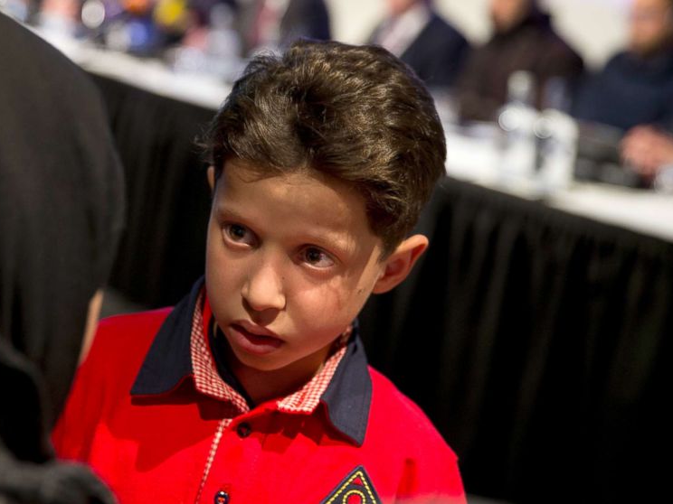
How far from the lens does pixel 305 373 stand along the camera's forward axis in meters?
1.15

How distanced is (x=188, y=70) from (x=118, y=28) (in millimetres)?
1026

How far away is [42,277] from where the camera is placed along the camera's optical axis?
775 mm

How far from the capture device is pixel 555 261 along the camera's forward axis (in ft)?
9.94

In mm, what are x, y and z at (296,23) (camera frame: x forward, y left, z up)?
(8051, 313, 1781)

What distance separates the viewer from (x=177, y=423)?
1113mm

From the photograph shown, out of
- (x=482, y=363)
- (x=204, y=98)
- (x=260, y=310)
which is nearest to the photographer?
(x=260, y=310)

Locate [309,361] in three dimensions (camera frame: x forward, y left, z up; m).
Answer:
(1.15, 0.03, -0.12)

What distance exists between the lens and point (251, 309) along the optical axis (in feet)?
3.33

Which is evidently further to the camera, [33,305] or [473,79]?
[473,79]

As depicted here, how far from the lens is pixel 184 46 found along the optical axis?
680 centimetres

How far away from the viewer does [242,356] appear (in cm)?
106

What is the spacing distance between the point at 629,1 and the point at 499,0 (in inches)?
92.9

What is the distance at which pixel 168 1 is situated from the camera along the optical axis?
7186 millimetres

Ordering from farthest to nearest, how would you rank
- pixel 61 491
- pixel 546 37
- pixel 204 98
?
pixel 546 37
pixel 204 98
pixel 61 491

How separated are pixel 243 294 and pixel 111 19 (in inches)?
218

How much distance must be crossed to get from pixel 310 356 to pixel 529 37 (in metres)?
5.24

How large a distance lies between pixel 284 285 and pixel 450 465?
302mm

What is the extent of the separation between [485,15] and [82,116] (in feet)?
28.9

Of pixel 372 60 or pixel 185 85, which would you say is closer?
pixel 372 60

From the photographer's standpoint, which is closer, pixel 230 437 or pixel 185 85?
pixel 230 437

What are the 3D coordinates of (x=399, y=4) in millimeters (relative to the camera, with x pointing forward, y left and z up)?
(6769, -411, 1623)

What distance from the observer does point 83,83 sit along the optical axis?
84 centimetres
